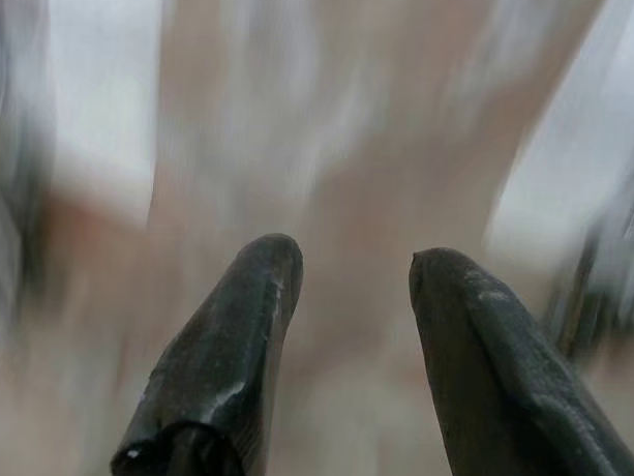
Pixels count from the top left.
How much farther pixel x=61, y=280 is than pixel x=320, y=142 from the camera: 0.029 m.
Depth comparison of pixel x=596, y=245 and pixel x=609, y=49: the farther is pixel x=596, y=245.
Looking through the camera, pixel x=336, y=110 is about 0.136 m away.
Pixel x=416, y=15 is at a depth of 0.123 m.
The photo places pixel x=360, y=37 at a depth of 0.126 m.
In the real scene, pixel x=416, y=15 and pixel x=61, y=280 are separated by 0.164 m, point to point.
